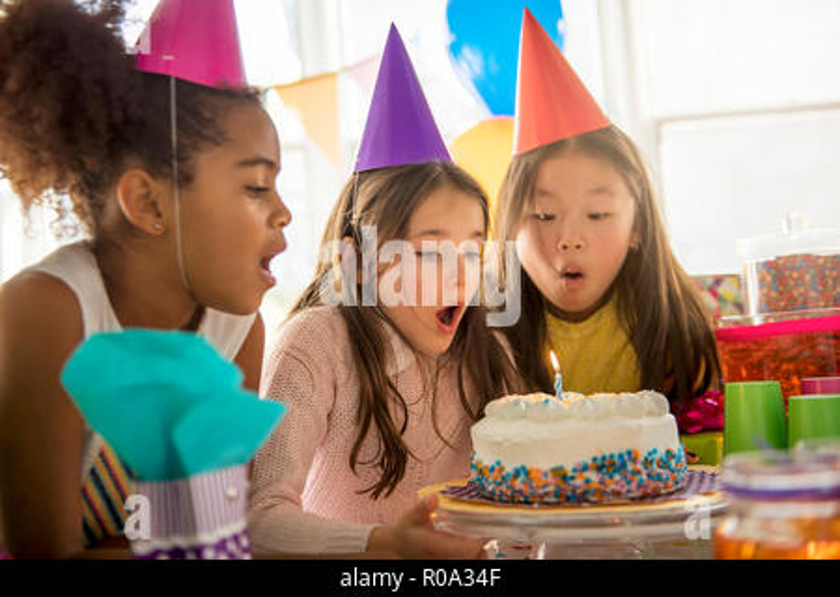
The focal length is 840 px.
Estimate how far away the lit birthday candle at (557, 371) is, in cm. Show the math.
Opposite edges: (553, 350), (559, 398)
Real size ≈ 5.3 cm
Size in pixels = √((559 − 553)² + (398 − 350)²) = 48 px
Distance = focal length × real size / size in pixels = 840 × 5.3 / 48 = 92.8 cm
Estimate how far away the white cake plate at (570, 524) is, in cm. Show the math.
Opposite edges: (434, 516), (723, 511)
Real size ≈ 25.0 cm
Size in pixels = √((723 − 434)² + (516 − 511)²) = 289 px
Distance = focal length × real size / size in pixels = 840 × 25.0 / 289 = 72.7 cm
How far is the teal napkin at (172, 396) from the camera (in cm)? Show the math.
Opposite edges: (75, 404), (283, 406)
Real size ≈ 13.4 cm
Size in pixels = √((283 − 75)² + (406 − 404)²) = 208 px
Distance = focal length × real size / size in pixels = 840 × 13.4 / 208 = 54.1 cm
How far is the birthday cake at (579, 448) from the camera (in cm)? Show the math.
Opposite edges: (471, 452), (683, 448)
Real size ≈ 21.7 cm
Size in pixels = √((683 − 471)² + (452 − 448)²) = 212 px
Distance = focal length × real size / size in pixels = 840 × 21.7 / 212 = 86.0 cm
